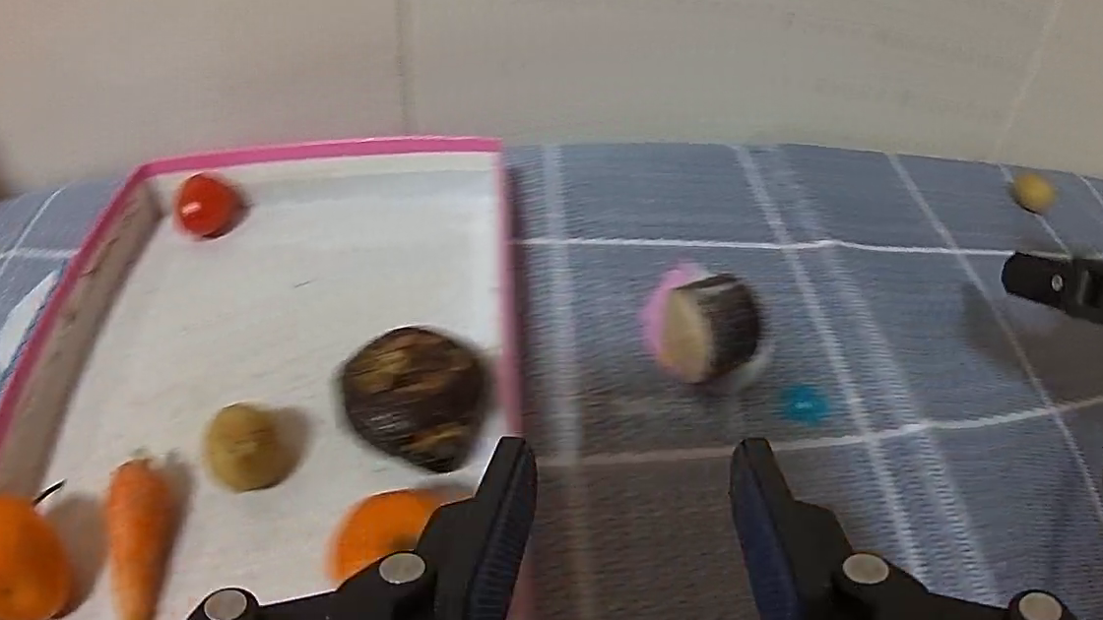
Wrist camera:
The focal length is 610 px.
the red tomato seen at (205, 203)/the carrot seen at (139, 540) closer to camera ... The carrot
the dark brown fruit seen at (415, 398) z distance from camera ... 16 centimeters
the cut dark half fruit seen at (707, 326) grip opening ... 3 centimeters
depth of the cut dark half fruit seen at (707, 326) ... 19 centimeters
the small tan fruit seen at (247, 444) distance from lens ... 14 centimeters
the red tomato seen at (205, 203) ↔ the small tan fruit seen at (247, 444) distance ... 14 centimeters
